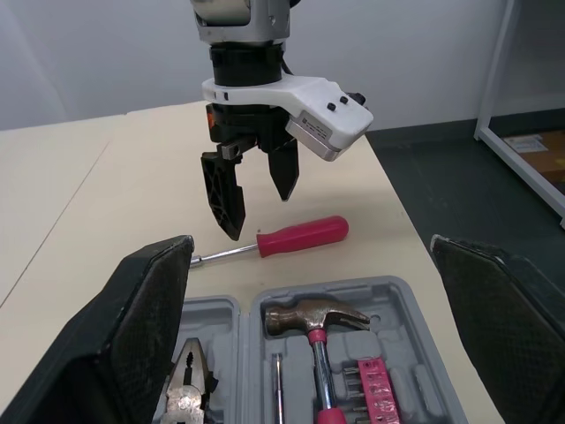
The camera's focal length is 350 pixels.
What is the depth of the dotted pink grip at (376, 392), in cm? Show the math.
Real size ≈ 1.6 cm
Endpoints: (365, 395), (391, 389)
Size in pixels = √((391 − 365)² + (395 − 389)²) = 27 px
Distance = focal length × real size / size in pixels = 350 × 1.6 / 27 = 20.7 cm
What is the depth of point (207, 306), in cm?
26.6
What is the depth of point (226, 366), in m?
0.23
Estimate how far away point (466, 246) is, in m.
0.09
